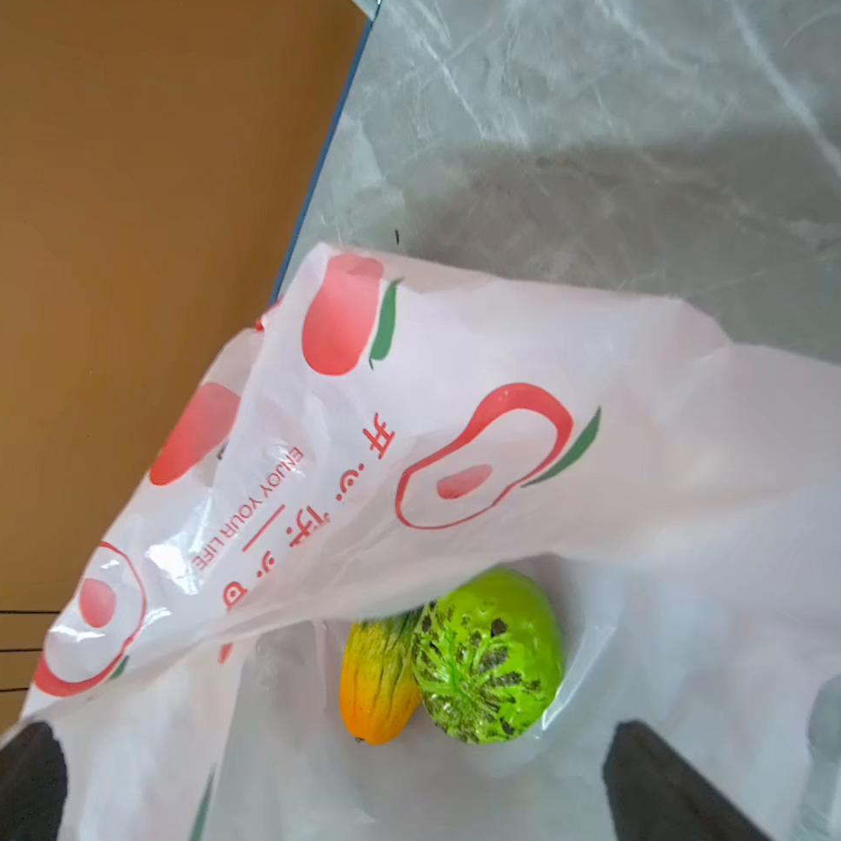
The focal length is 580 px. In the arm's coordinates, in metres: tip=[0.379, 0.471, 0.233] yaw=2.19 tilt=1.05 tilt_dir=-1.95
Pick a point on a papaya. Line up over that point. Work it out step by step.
Papaya: at (376, 676)
Where the gripper would land: (705, 698)
Offset right in the image ≈ -0.140 m
Offset up in the image ≈ 0.005 m
Image right, in the arm's axes = (cos(yaw), sin(yaw)) = (cos(2.19), sin(2.19)) = (-0.580, 0.814)
Image up, in the arm's axes = (-sin(yaw), cos(yaw)) = (-0.814, -0.580)
Move = offset right × image right + offset up × image up = -0.140 × (-0.580, 0.814) + 0.005 × (-0.814, -0.580) = (0.077, -0.117) m
New position = tip + move = (0.379, 0.471) + (0.077, -0.117) = (0.456, 0.354) m
Length of the move = √(0.077² + (-0.117)²) = 0.140 m
Lined up already (within 0.02 m)? 0.140 ≥ 0.02, so no
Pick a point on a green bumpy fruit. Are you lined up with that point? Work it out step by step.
Green bumpy fruit: at (485, 643)
Where the gripper would land: (705, 698)
Offset right in the image ≈ -0.061 m
Offset up in the image ≈ 0.019 m
Image right, in the arm's axes = (cos(yaw), sin(yaw)) = (cos(2.19), sin(2.19)) = (-0.580, 0.814)
Image up, in the arm's axes = (-sin(yaw), cos(yaw)) = (-0.814, -0.580)
Move = offset right × image right + offset up × image up = -0.061 × (-0.580, 0.814) + 0.019 × (-0.814, -0.580) = (0.020, -0.061) m
New position = tip + move = (0.379, 0.471) + (0.020, -0.061) = (0.399, 0.410) m
Length of the move = √(0.020² + (-0.061)²) = 0.064 m
Lined up (within 0.02 m)? 0.064 ≥ 0.02, so no
